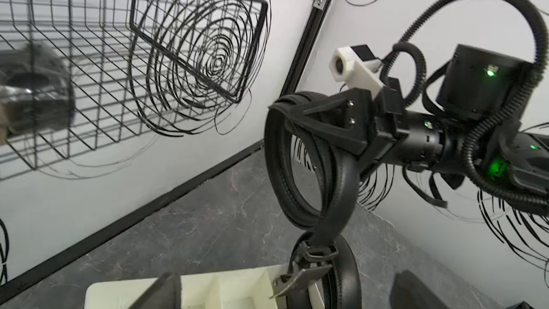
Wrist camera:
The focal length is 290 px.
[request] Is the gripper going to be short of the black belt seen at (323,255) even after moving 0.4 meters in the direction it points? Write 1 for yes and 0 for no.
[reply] 0
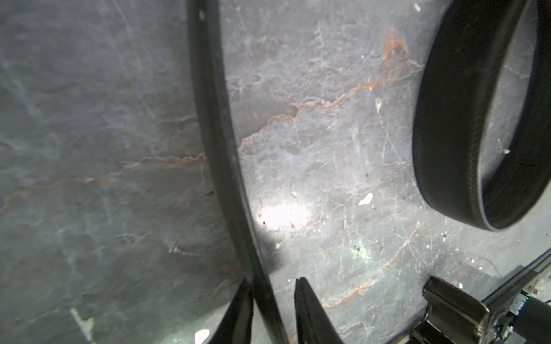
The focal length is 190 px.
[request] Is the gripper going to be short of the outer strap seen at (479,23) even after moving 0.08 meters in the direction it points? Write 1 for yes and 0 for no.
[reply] 0
